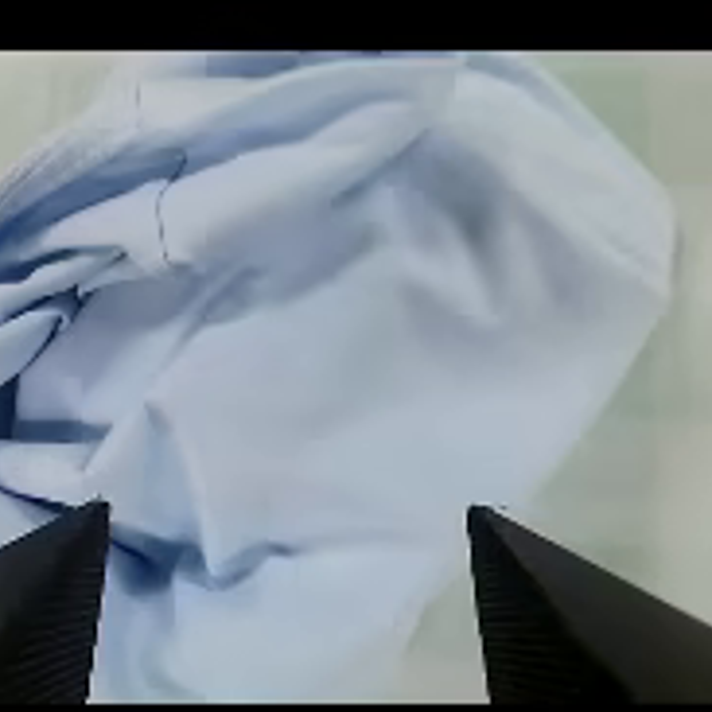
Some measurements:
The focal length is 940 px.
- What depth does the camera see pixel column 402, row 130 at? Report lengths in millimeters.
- The photo places pixel column 402, row 130 at a depth of 301 millimeters.
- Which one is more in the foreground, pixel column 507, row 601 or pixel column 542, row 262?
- Of pixel column 507, row 601 and pixel column 542, row 262, the shallower in depth is pixel column 507, row 601.
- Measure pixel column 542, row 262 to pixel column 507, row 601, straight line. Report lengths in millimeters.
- The Euclidean distance from pixel column 542, row 262 to pixel column 507, row 601 measures 204 millimeters.
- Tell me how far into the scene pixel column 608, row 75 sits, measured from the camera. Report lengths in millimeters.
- Pixel column 608, row 75 sits 316 millimeters from the camera.
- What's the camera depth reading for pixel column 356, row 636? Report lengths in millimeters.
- Pixel column 356, row 636 lies at roughly 282 millimeters from the camera.
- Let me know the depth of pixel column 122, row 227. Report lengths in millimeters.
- From the look of it, pixel column 122, row 227 is 293 millimeters from the camera.
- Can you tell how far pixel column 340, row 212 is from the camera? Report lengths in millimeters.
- Relative to the camera, pixel column 340, row 212 sits at a depth of 303 millimeters.
